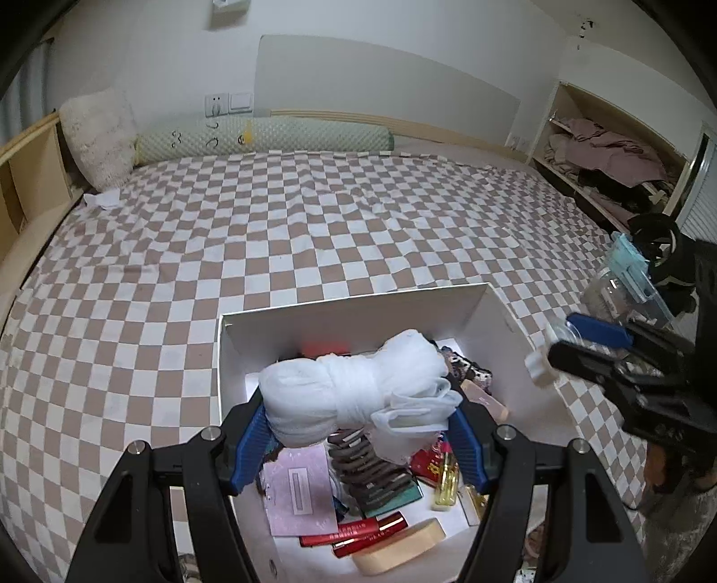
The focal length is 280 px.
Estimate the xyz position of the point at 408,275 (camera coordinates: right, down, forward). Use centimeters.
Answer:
(8.8, -5.4, 45.9)

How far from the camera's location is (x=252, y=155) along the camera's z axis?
2.258 feet

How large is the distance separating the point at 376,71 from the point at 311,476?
1131mm

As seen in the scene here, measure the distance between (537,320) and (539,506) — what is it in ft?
1.22

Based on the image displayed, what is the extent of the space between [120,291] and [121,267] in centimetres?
5.9

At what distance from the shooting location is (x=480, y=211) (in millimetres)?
683

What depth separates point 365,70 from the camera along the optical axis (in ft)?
2.32

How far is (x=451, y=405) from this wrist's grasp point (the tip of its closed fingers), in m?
0.05

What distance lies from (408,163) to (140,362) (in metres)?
0.90

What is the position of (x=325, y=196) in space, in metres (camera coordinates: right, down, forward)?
(-0.070, -0.253, 0.590)

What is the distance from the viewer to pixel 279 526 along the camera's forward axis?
0.19 m

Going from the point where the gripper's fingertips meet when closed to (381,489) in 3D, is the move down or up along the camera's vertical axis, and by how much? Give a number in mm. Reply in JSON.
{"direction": "down", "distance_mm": 135}

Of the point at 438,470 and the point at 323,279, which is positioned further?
the point at 323,279

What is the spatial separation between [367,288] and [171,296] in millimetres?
311

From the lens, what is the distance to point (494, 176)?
89.7 cm

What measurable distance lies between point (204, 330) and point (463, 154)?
3.725 ft

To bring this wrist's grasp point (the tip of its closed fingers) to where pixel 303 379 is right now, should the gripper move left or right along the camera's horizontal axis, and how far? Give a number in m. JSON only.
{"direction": "left", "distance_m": 0.019}

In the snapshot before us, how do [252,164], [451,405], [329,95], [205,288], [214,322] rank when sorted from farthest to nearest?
[329,95] > [252,164] > [205,288] > [214,322] > [451,405]

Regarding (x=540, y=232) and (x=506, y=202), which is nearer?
(x=540, y=232)

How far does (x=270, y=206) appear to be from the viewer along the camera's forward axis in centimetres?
54.1

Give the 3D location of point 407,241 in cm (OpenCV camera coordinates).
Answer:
(10.1, -12.8, 52.3)

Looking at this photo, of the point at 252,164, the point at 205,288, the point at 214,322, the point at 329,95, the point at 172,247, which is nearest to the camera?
the point at 214,322

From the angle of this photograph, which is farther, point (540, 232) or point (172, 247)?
point (540, 232)

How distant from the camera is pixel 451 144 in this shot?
1.03 meters

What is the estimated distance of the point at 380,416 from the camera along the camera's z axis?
0.10 m

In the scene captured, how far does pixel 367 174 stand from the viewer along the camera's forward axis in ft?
2.35

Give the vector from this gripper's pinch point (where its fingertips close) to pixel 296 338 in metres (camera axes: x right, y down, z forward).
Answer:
(-0.063, -0.002, 0.155)
